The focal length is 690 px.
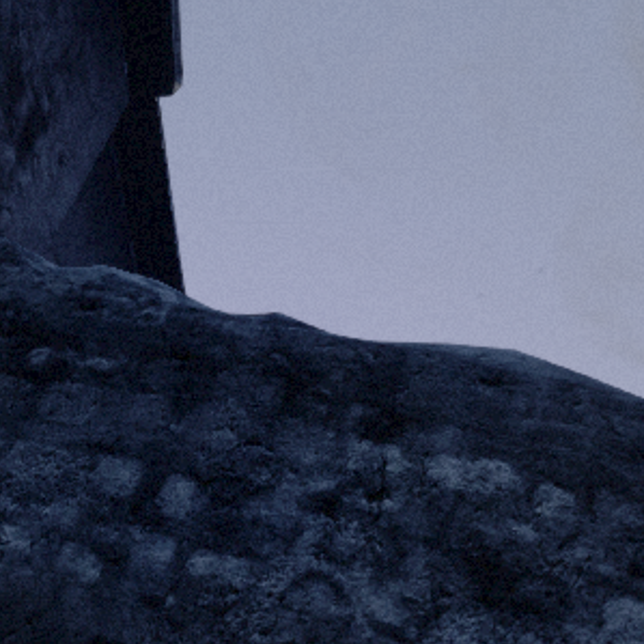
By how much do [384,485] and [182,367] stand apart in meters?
0.50

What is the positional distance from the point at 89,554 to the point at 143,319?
1.88 ft

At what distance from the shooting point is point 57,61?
4.17 metres

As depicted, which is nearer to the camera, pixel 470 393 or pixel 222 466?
pixel 222 466

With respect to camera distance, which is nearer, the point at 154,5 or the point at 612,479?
the point at 612,479

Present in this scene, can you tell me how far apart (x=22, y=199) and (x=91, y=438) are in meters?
3.13

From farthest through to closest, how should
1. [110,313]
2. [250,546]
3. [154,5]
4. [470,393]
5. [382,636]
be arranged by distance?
1. [154,5]
2. [110,313]
3. [470,393]
4. [250,546]
5. [382,636]

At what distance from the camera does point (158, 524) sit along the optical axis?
1218 millimetres

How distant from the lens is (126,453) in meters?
1.33

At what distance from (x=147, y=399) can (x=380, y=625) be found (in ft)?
2.14

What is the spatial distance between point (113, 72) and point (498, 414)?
440 cm

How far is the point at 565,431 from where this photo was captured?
1.39 m

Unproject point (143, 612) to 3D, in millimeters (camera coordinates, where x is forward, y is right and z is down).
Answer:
(1116, -310, 512)

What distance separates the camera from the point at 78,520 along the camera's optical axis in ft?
3.99

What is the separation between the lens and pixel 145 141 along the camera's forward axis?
5843 mm

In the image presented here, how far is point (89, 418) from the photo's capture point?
139 centimetres

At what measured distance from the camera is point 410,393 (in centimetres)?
144

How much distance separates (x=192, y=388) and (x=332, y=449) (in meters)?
0.32

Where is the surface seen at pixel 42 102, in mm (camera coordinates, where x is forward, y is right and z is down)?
(4079, -1631, -1247)

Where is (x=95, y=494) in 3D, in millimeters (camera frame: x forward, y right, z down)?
(1257, -438, 333)

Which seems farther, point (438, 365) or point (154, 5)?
point (154, 5)

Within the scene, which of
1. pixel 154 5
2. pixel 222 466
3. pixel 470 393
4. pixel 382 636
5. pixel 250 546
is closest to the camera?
pixel 382 636

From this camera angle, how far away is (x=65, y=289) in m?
1.60
